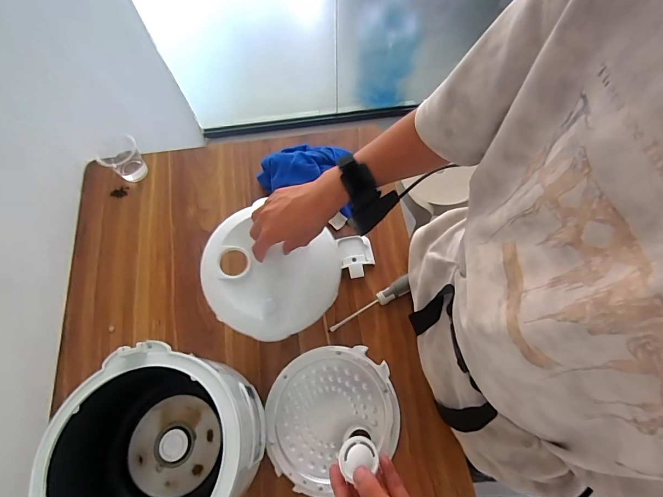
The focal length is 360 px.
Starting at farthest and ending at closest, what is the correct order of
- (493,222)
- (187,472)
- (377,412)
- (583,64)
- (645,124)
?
(377,412) > (187,472) > (493,222) > (583,64) > (645,124)

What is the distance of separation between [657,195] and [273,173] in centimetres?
56.5

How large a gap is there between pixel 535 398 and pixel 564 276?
0.126m

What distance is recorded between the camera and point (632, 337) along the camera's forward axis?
21.3 cm

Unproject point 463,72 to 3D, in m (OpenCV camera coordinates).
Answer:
(0.125, -0.166, 0.327)

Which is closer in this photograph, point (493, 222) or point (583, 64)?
point (583, 64)

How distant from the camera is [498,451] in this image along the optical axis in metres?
0.454

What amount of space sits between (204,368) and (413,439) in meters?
0.334

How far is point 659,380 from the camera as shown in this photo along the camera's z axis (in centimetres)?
21.3

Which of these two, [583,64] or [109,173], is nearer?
[583,64]

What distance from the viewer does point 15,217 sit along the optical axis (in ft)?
2.167

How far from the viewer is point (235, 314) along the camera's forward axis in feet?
1.701

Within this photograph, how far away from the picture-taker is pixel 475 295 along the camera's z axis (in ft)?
1.074

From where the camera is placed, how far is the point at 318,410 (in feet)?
1.851

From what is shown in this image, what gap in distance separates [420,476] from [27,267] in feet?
2.398

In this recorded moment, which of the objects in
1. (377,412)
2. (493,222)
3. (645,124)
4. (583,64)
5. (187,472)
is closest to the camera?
(645,124)

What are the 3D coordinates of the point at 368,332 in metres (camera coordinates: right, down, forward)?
(0.064, 0.138, 0.612)

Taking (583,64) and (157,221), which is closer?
(583,64)

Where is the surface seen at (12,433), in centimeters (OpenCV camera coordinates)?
(-50.0, 28.8, 62.2)

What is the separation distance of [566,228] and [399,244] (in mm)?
416

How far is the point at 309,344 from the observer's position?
1.998ft

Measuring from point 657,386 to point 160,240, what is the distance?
69.5cm

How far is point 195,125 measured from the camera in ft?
5.352
